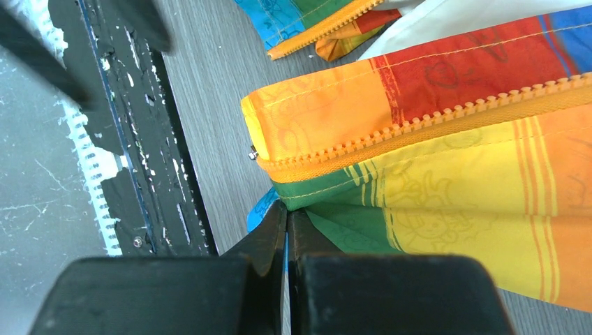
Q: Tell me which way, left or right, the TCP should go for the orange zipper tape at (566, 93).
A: right
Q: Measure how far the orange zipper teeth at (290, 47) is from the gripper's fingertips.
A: 4.8in
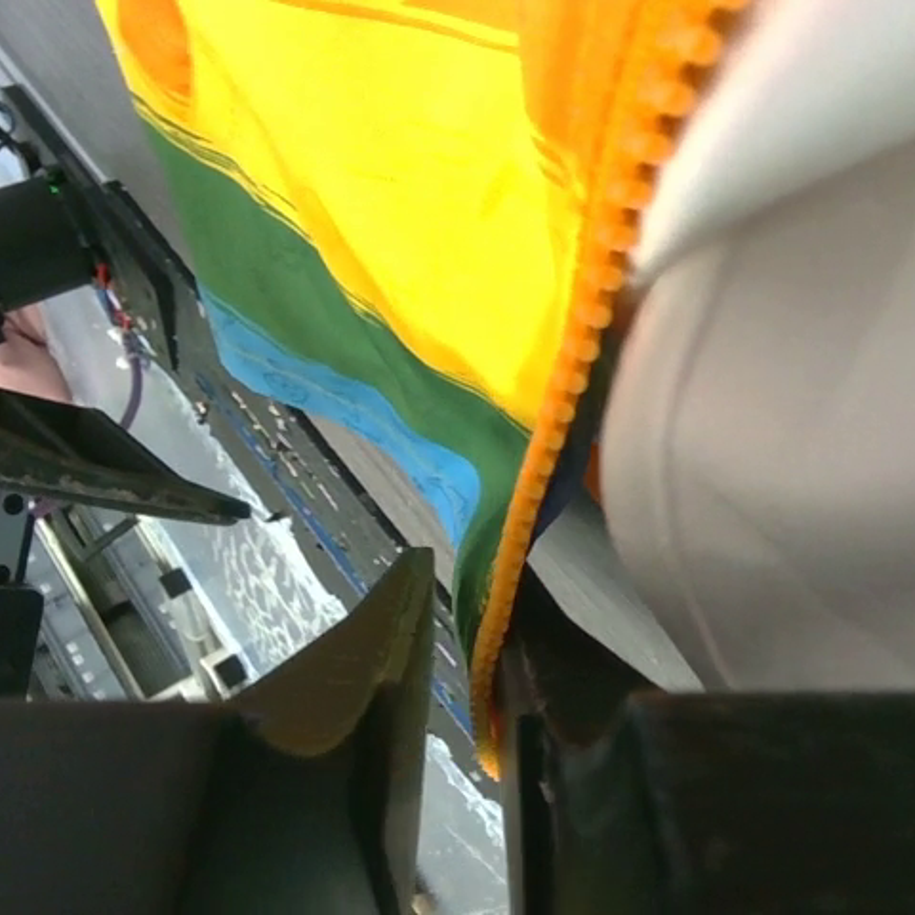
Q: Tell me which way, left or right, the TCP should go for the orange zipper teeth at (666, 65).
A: right
